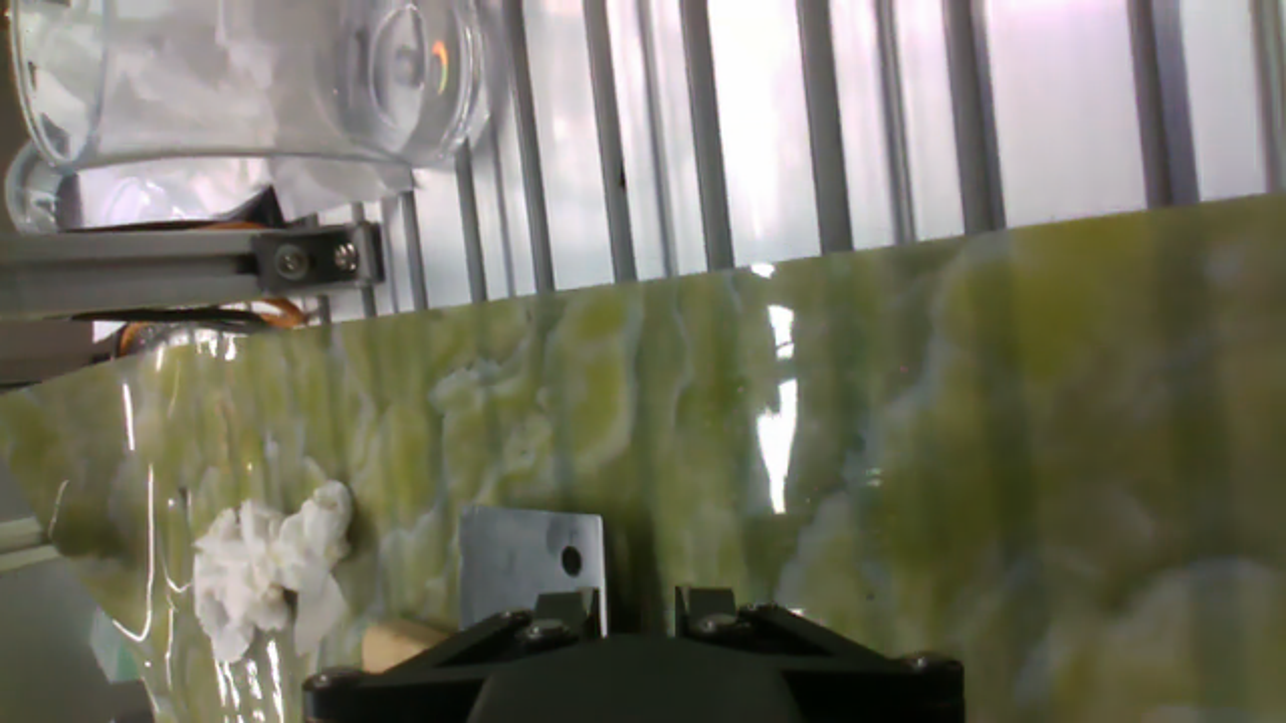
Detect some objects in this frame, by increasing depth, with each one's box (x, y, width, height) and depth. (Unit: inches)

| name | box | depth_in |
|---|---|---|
| metal wire rack | [315, 0, 971, 321] | 11.5 |
| clear glass cup | [10, 0, 476, 171] | 13.6 |
| wooden handle | [362, 621, 88, 52] | 15.2 |
| crumpled white tissue | [193, 482, 159, 181] | 18.9 |

